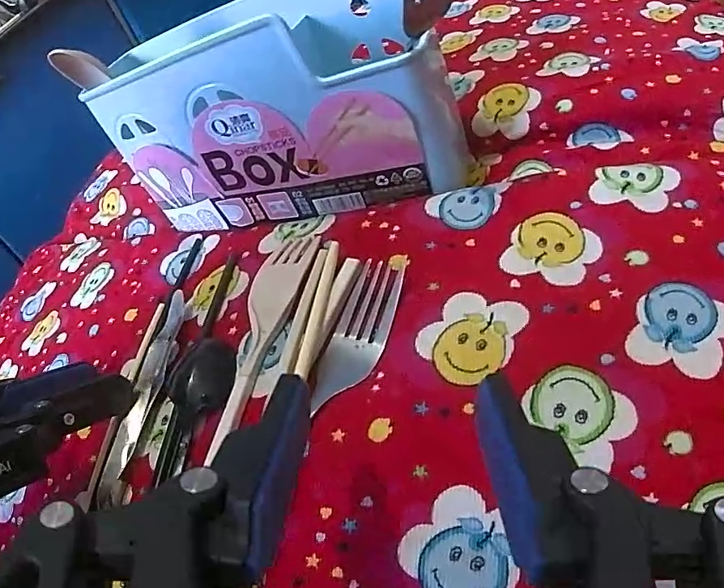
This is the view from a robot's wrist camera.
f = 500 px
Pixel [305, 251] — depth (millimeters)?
About 228 mm.
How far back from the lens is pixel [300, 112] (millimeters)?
About 208 mm.
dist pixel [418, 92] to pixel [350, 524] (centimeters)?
About 16.8 cm.
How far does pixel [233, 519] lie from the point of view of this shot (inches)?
About 3.0 in.
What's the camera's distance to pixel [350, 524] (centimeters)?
About 14.4 cm.
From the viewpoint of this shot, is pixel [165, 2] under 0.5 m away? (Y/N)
N.
